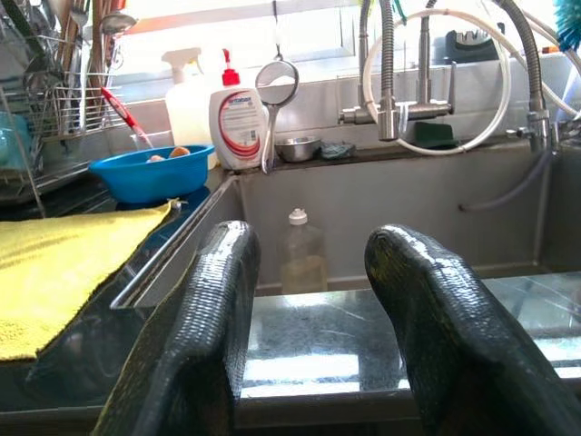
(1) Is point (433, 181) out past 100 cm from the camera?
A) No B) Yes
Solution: A
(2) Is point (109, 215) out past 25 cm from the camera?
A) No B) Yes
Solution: B
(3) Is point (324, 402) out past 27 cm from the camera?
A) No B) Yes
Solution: A
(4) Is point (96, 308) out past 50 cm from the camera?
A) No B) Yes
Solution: A
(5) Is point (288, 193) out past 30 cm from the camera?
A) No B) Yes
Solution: B
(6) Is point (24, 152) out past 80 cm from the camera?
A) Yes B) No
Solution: B
